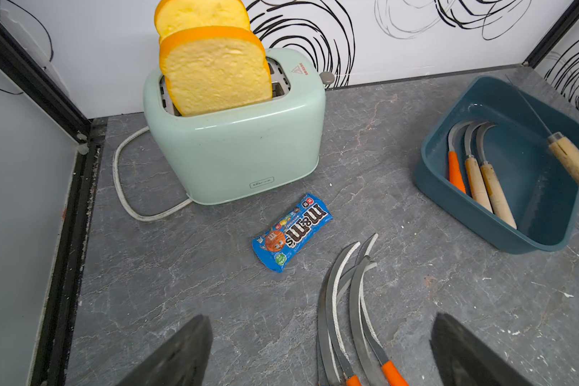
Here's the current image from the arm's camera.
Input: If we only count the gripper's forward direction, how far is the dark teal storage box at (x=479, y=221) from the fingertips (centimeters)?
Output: 25.5 centimeters more.
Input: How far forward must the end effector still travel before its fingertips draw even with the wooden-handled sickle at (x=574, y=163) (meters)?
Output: 0.223 meters more.
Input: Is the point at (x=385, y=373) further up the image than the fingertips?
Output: No.
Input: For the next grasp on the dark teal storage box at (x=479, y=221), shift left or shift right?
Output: I'm going with right.
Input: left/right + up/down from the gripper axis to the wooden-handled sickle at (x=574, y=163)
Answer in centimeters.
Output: You'd move 32.4 centimeters to the right and 2.5 centimeters down.
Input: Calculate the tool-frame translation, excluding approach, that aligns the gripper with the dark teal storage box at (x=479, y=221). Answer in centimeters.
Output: The alignment correction needed for the dark teal storage box at (x=479, y=221) in the tool frame is 25.3 centimeters to the right and 13.0 centimeters down.
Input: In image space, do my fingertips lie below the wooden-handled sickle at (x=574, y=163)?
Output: Yes.
